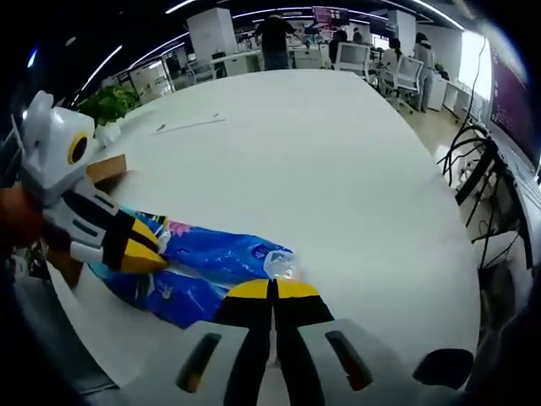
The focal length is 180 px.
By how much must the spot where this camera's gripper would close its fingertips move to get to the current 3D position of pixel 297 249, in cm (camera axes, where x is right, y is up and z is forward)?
(1.5, 0.7, 4.3)

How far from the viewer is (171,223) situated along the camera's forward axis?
160 millimetres

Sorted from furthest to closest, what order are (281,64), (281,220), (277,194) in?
(281,64)
(277,194)
(281,220)

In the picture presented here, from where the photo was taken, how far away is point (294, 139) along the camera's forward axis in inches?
11.46

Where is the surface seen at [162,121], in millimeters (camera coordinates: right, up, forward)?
(-392, 285, 513)

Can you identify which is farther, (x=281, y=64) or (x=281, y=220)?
(x=281, y=64)

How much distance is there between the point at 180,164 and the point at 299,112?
272mm

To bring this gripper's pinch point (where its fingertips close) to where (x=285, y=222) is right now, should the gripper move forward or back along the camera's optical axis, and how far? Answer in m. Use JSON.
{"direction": "forward", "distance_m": 0.065}

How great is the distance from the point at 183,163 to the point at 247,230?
201 millimetres

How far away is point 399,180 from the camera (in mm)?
205

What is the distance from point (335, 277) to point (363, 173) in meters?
0.148

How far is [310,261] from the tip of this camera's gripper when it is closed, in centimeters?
4.3

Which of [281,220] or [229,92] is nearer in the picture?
[281,220]

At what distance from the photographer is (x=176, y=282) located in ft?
0.393

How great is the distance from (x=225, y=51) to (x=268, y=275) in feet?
18.773

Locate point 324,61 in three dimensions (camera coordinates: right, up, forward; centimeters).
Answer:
(85.7, 223.5, 213.6)

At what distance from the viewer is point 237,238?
0.483ft

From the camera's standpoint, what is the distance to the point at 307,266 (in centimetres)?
15.8

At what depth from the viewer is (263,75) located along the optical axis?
2.240ft

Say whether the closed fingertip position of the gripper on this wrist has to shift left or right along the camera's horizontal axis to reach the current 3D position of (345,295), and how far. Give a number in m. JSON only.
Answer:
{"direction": "right", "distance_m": 0.056}

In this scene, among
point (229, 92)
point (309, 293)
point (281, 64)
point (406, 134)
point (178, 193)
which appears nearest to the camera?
point (309, 293)

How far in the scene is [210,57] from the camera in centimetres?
371.2

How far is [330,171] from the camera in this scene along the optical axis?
0.761ft

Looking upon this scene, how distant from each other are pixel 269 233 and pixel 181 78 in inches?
227.32

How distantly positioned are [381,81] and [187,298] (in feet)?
10.019

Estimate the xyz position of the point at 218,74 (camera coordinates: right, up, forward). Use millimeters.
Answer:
(-963, 2311, 2570)

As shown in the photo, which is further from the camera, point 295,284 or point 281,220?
point 281,220
